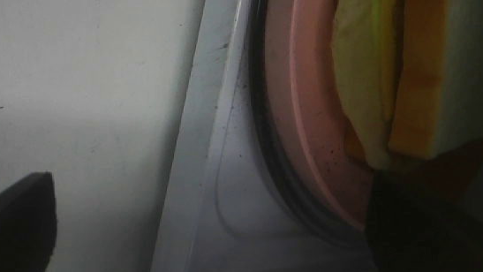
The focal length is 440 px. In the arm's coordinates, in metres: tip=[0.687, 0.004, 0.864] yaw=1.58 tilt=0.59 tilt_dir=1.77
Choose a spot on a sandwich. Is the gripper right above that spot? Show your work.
Sandwich: at (425, 26)
Where the gripper would land: (75, 100)
Error right in the image ≈ 0.125 m
Error up in the image ≈ 0.038 m
Image right, in the arm's axes = (cos(yaw), sin(yaw)) = (cos(1.58), sin(1.58)) = (-0.009, 1.000)
Image up, in the arm's axes = (-sin(yaw), cos(yaw)) = (-1.000, -0.009)
Move = error right · image right + error up · image up = 0.125 · (-0.009, 1.000) + 0.038 · (-1.000, -0.009) = (-0.039, 0.125) m
Target = tip + move = (0.687, 0.004) + (-0.039, 0.125) = (0.648, 0.129) m
Distance to move = √((-0.039)² + 0.125²) = 0.131 m
Lined up (within 0.02 m)? 0.131 ≥ 0.02, so no
